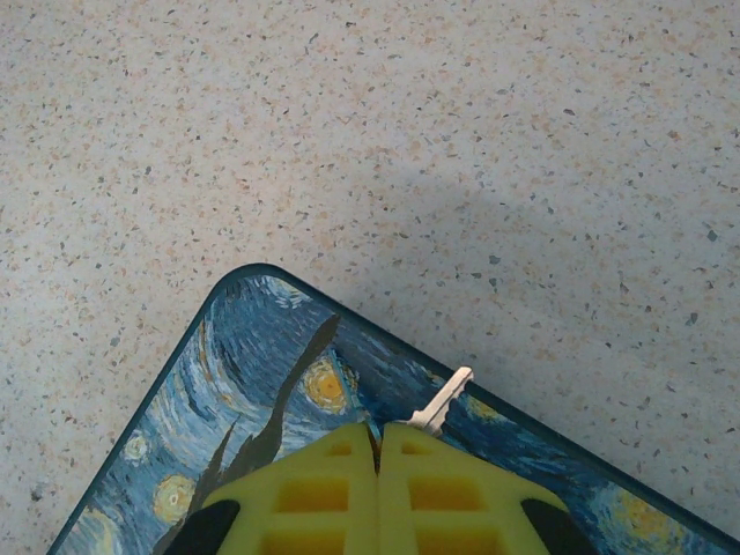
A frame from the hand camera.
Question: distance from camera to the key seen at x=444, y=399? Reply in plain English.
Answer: Roughly 100 mm.

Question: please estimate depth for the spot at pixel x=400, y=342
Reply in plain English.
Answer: Approximately 106 mm.

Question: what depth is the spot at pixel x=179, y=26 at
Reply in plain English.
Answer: Close to 237 mm.

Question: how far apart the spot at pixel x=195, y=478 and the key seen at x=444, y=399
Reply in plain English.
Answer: It comes to 64 mm.

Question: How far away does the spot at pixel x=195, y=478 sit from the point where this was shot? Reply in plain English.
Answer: Approximately 110 mm.

